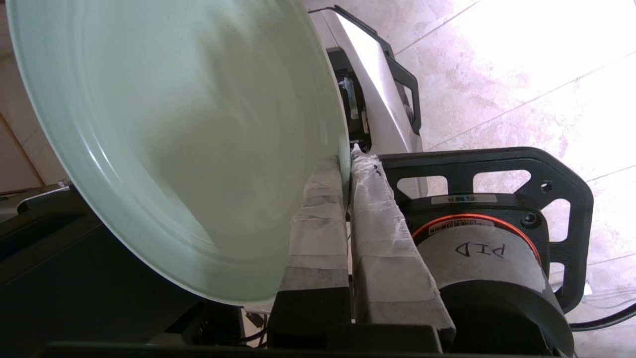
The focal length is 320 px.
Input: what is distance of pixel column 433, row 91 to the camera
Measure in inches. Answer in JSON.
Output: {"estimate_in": 39.3}
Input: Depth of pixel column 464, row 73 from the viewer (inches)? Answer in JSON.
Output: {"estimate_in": 37.4}
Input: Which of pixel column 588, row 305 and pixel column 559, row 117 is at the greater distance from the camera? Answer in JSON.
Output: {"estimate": "pixel column 588, row 305"}
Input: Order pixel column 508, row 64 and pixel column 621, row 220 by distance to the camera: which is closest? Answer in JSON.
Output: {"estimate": "pixel column 508, row 64"}
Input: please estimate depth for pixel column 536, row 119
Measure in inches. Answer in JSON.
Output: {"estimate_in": 37.8}
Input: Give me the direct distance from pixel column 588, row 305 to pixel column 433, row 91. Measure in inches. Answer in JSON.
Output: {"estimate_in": 42.1}
